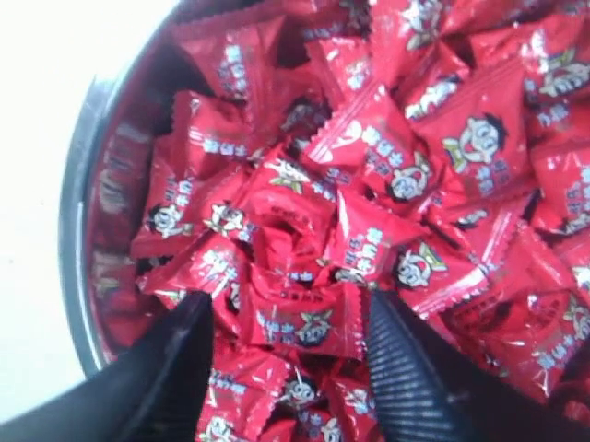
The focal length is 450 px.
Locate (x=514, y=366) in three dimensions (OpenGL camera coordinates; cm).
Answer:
(7.3, -5.4, -15.1)

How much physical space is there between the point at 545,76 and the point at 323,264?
8.4cm

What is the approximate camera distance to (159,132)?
151mm

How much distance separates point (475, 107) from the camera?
12.2cm

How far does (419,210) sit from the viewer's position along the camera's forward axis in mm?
147

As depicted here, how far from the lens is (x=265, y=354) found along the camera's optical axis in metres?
0.15

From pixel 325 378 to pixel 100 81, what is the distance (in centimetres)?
12.0

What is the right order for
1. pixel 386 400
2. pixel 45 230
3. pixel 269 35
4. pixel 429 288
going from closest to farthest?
pixel 386 400 → pixel 269 35 → pixel 429 288 → pixel 45 230

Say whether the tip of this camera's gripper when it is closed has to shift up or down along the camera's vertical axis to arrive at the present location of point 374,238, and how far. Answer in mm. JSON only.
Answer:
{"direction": "up", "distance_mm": 20}

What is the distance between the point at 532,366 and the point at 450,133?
0.274ft

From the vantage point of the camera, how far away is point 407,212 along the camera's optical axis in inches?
5.77

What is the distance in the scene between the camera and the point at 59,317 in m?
0.20

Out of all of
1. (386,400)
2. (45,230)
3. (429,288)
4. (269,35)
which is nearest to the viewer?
(386,400)

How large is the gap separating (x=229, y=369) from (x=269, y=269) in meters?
0.04

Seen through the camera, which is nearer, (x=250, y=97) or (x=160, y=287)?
(x=250, y=97)

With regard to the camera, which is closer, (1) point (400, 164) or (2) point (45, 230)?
(1) point (400, 164)

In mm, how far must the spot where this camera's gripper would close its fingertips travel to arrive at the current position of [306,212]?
35

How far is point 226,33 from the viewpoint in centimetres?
12.9

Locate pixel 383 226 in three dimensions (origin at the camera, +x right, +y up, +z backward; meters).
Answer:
(0.028, -0.008, -0.142)

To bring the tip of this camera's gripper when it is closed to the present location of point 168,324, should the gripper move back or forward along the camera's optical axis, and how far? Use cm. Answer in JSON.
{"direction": "back", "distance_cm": 2.6}

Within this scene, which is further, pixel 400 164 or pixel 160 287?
pixel 160 287

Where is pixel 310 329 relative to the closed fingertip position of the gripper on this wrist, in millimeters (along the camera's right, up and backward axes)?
(6, -10, -28)

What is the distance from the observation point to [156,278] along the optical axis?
6.53 inches

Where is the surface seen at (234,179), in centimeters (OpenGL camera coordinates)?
(-1.9, 0.7, -14.9)

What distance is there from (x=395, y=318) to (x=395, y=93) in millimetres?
67

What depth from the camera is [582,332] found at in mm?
147

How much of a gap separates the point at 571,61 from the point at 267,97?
0.08m
